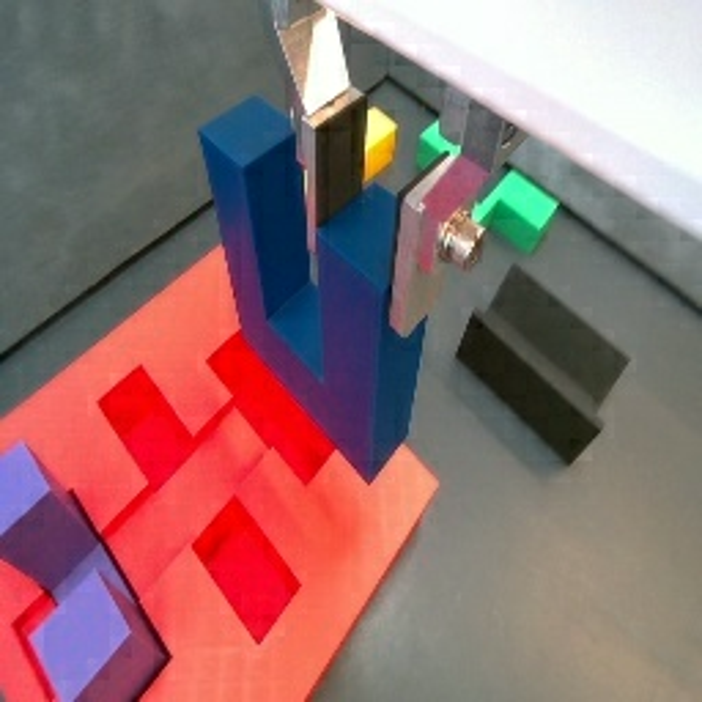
(1) Taking the spot at pixel (412, 237) as the closer one, how much farther is the spot at pixel (360, 566) in cm? No need to be exact.
Solution: about 14 centimeters
(2) Taking the spot at pixel (549, 39) as the closer one, how much farther is the spot at pixel (212, 322) in cm? No need to be exact.
Solution: about 26 centimeters
(3) Taking the spot at pixel (335, 58) as the closer one, how much farther is the spot at pixel (508, 612) in cm? No need to be exact.
Solution: about 17 centimeters
(4) Tell me if the spot at pixel (648, 355) is beyond 90 centimeters from the camera. Reply YES or NO.
Solution: NO
(5) Judging from the image, how far is the spot at pixel (508, 612) from the spot at pixel (648, 355) in cm? No need to be exact.
Solution: about 26 centimeters
